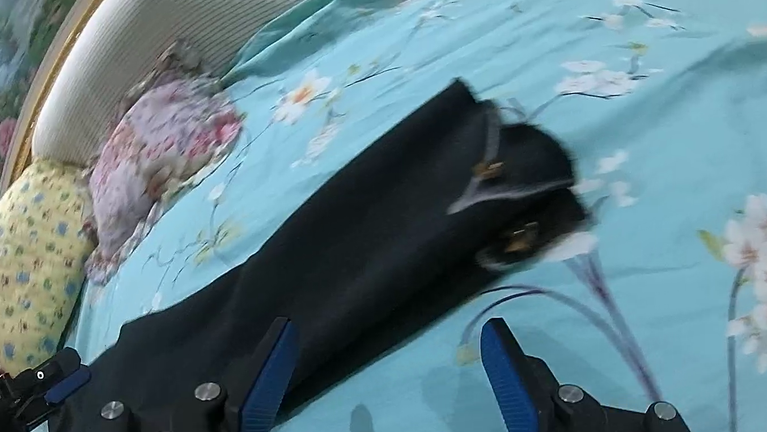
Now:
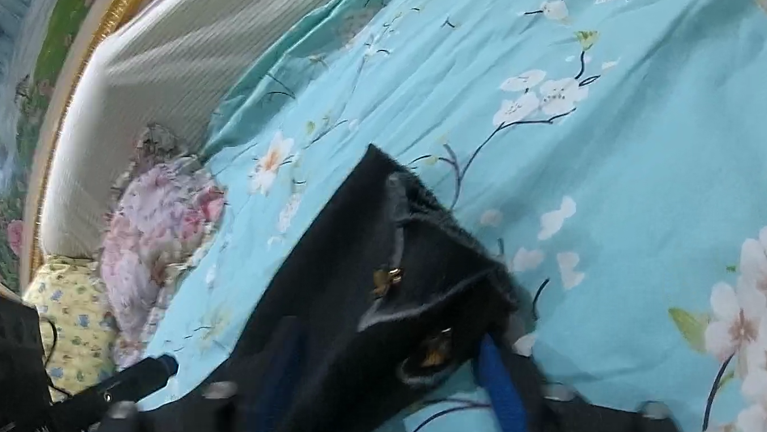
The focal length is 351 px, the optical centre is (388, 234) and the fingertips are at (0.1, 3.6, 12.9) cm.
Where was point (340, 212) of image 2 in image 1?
[419, 128]
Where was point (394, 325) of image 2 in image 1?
[495, 205]
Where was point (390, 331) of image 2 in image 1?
[489, 212]
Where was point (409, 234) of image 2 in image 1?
[509, 139]
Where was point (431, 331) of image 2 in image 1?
[515, 223]
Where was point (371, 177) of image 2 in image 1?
[453, 103]
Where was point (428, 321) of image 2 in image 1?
[521, 206]
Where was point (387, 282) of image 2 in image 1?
[488, 171]
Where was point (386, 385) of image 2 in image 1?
[463, 272]
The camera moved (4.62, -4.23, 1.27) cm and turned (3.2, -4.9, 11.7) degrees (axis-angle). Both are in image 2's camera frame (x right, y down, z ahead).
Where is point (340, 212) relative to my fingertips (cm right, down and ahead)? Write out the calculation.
Match in image 1: (419, 128)
Lens distortion: small
Without the rotation = (419, 128) rotated by (-3.2, 4.9, -11.7) degrees = (428, 141)
Shift in x = 428 - 340 = 88 px
Pixels from centre = 428 - 388 = 40 px
Depth = (focal length × move right - pixels from centre × move ahead) / shift = (351 × 4.62 - 40 × 1.27) / 88 = (1621.62 - 50.8) / 88 = 1570.82 / 88 = 17.9 cm
Right of the camera = (x - centre x) × depth / focal length = (340 - 388) × 17.9 / 351 = -2.4 cm
Down from the camera = (y - centre y) × depth / focal length = (212 - 234) × 17.9 / 351 = -1.1 cm
Offset = (right, down, depth) - fingertips = (-2.4, -1.1, 17.9) - (0.1, 3.6, 12.9) = (-2.5, -4.7, 5.0) cm
Would closing now pinch that exact spot? no
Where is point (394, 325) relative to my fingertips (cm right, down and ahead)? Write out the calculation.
Match in image 1: (495, 205)
Lens distortion: small
Without the rotation = (495, 205) rotated by (-3.2, 4.9, -11.7) degrees = (522, 199)
Shift in x = 522 - 394 = 128 px
Pixels from centre = 522 - 388 = 134 px
Depth = (focal length × move right - pixels from centre × move ahead) / shift = (351 × 4.62 - 134 × 1.27) / 128 = (1621.62 - 170.18) / 128 = 1451.44 / 128 = 11.3 cm
Right of the camera = (x - centre x) × depth / focal length = (394 - 388) × 11.3 / 351 = 0.2 cm
Down from the camera = (y - centre y) × depth / focal length = (325 - 234) × 11.3 / 351 = 2.9 cm
Offset = (right, down, depth) - fingertips = (0.2, 2.9, 11.3) - (0.1, 3.6, 12.9) = (0.1, -0.7, -1.6) cm
Would closing now pinch that exact spot? maybe
